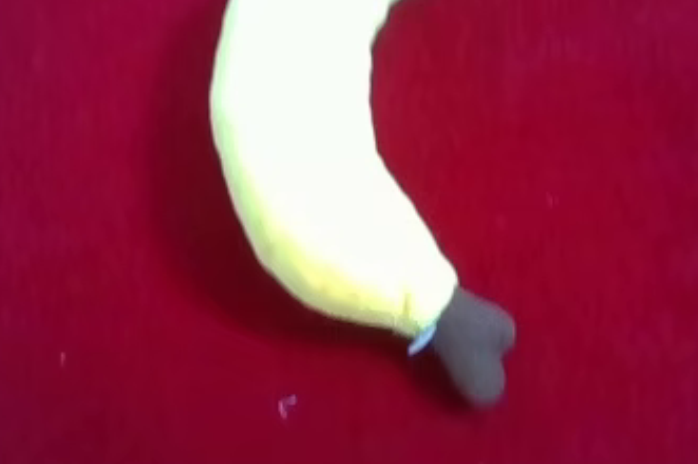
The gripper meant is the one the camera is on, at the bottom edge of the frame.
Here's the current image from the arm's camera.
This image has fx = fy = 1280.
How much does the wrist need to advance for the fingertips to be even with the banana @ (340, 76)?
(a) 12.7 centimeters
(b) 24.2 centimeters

b

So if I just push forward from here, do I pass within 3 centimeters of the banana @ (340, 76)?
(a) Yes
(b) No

b

